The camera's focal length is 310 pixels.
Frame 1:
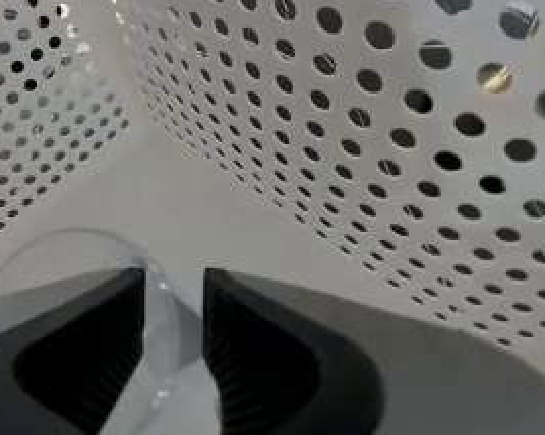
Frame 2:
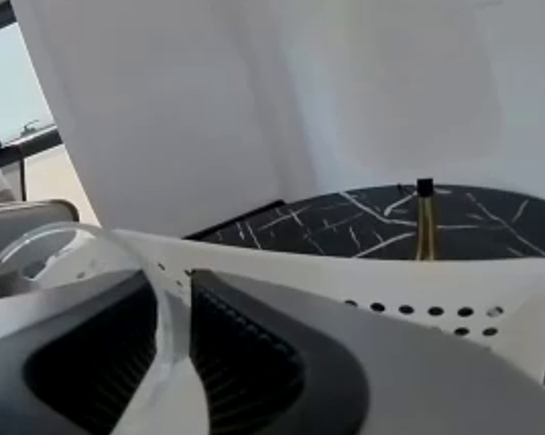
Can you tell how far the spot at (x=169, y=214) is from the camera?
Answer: Close to 167.3 cm.
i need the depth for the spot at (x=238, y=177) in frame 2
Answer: Its depth is about 171.0 cm.
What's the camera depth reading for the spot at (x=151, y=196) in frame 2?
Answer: Maybe 158.7 cm.
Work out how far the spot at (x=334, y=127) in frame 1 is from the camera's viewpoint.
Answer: 12.3 cm or so.
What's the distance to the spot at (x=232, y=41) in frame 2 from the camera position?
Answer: Roughly 134.9 cm.
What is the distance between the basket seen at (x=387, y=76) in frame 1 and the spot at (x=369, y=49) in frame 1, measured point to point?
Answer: Estimated: 1.0 cm.
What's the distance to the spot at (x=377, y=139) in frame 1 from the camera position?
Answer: It's roughly 11.4 cm from the lens.
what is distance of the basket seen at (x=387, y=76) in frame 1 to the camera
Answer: I'd say 9.1 cm.
